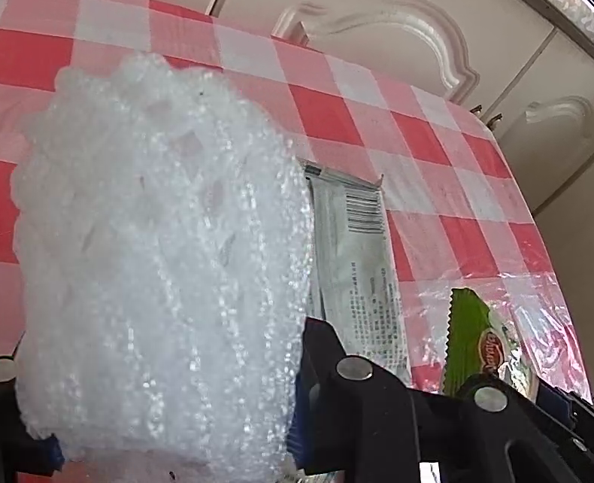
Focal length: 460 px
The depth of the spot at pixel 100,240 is 7.8 centimeters.
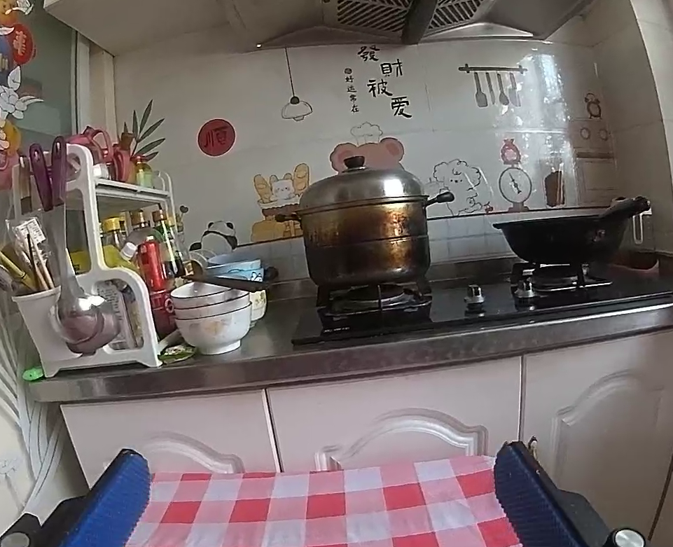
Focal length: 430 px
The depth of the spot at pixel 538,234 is 77.0 centimeters.
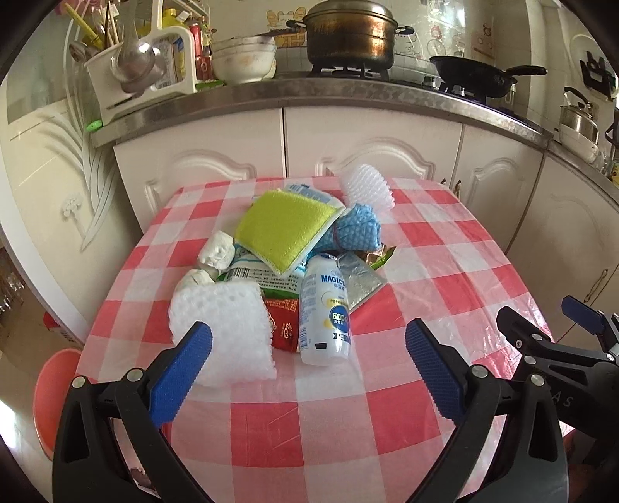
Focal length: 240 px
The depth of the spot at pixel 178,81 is 31.7 centimeters.
